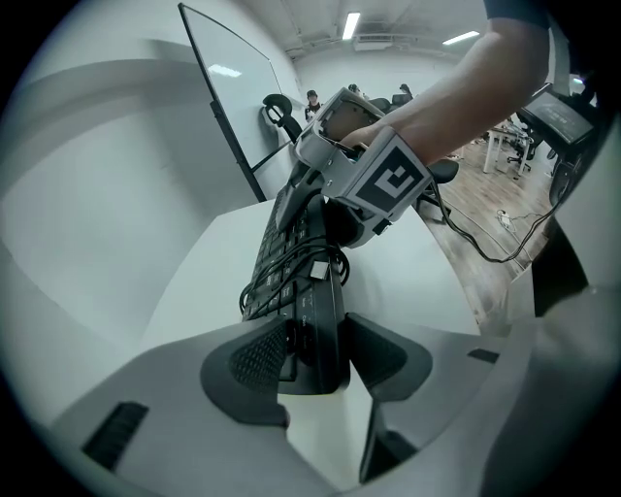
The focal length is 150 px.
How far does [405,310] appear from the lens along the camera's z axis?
15.5cm

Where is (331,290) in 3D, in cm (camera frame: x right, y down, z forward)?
(1.4, 3.6, 11.3)

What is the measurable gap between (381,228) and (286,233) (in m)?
0.116

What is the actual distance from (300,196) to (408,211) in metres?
0.228

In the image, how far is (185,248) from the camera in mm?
510

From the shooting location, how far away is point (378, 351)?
0.072m

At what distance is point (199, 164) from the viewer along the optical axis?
59.2 cm

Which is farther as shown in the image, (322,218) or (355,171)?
(322,218)

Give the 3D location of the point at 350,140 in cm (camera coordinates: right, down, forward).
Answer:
(3.3, -9.2, 11.1)

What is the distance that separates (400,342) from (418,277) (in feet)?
0.500

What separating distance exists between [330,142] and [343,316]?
14.6cm

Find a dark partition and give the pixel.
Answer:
[228,107]

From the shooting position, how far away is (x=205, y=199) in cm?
63.2

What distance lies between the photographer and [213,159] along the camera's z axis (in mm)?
683

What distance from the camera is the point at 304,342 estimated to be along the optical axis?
10.2cm

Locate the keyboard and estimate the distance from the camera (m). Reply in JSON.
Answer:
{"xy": [315, 320], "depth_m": 0.106}

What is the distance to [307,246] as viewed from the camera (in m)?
0.141

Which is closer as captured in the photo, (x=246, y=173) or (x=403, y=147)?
(x=403, y=147)
